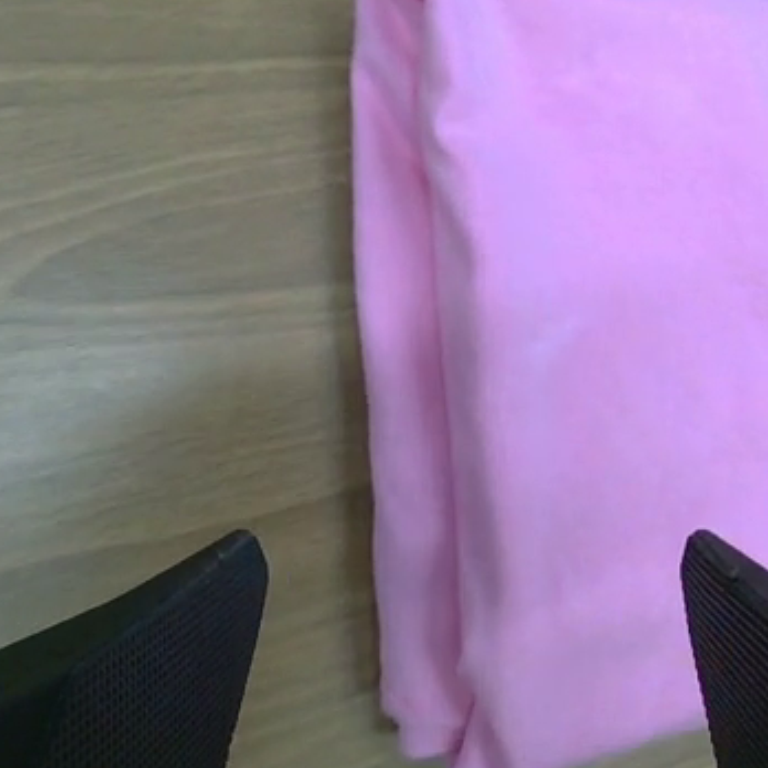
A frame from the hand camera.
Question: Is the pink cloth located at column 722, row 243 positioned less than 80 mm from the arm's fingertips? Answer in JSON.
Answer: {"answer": false}

